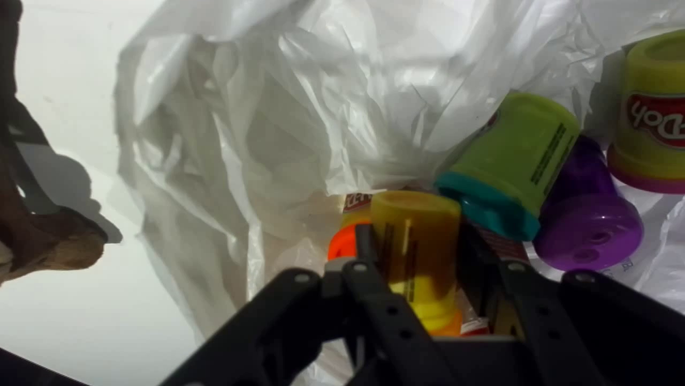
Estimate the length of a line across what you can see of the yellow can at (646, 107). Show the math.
Actual size: about 6.4 cm
Opposite edges: (646, 39), (646, 190)
Size in pixels = 190 - 39 = 151 px
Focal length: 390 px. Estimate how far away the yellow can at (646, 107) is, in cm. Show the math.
Depth = focal length * actual size / size in pixels = 390 * 6.4 / 151 = 16.5 cm
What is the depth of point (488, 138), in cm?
17.8
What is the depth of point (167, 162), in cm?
12.7
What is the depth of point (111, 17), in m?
0.188
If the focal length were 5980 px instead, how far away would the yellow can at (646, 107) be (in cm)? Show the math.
Depth = focal length * actual size / size in pixels = 5980 * 6.4 / 151 = 253.5 cm
